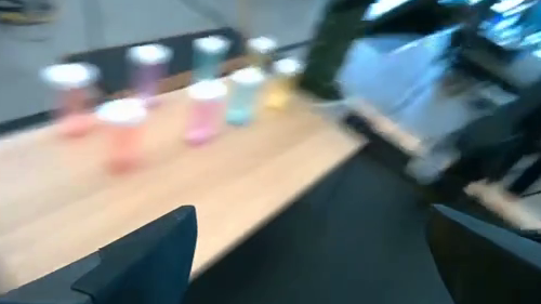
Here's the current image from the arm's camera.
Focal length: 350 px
Give me the depth of the surface at (x=206, y=56). A rough figure will do. approx. 0.41 m
Guess how far the surface at (x=289, y=160) is from the lens. A rough figure will do. approx. 0.38 m
Which of the surface at (x=141, y=73) and the surface at (x=526, y=246) is the camera farther from? the surface at (x=141, y=73)
Calculate the distance from the surface at (x=206, y=56) to the surface at (x=526, y=246). A rough figure will do. approx. 0.38 m
What distance is the surface at (x=482, y=228) from the camera at? A rough figure will do. approx. 0.08 m
Depth estimate for the surface at (x=63, y=104), please. A rough figure will do. approx. 0.31 m
Give me the range from the camera to the surface at (x=7, y=280). A rough figure will do. approx. 0.22 m
